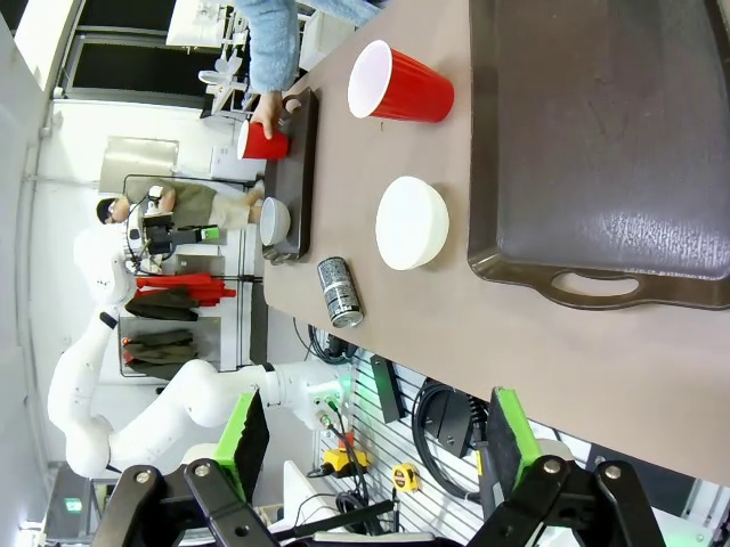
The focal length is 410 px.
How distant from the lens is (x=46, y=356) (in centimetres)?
302.6

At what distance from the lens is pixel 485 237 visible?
418mm

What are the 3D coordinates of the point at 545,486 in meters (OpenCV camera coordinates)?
(0.043, 0.049, 0.084)

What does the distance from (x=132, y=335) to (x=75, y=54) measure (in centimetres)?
259.0

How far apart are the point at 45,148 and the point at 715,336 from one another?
397.7 cm

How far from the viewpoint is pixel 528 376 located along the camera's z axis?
0.378 m

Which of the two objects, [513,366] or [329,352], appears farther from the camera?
[329,352]

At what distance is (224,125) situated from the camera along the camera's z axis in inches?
131.52

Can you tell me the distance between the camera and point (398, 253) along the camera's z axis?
0.490 meters

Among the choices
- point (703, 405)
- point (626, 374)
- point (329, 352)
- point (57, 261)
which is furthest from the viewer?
point (57, 261)

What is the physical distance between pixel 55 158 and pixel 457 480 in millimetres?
3718

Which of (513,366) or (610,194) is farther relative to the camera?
(513,366)

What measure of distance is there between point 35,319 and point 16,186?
1277 mm

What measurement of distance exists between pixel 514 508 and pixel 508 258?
0.352 metres

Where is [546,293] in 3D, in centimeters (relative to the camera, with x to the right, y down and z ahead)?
(15.4, 1.0, 33.0)

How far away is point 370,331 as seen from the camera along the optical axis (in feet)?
2.110

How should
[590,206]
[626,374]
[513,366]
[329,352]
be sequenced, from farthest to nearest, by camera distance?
[329,352] → [513,366] → [590,206] → [626,374]

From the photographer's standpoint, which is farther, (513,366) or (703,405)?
(513,366)

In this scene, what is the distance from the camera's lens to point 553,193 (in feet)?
1.155

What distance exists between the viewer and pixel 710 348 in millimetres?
224

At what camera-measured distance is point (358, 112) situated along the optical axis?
476 millimetres

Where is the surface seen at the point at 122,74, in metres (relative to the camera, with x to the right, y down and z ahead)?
(-1.934, -1.648, 2.596)

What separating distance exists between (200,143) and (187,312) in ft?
5.008
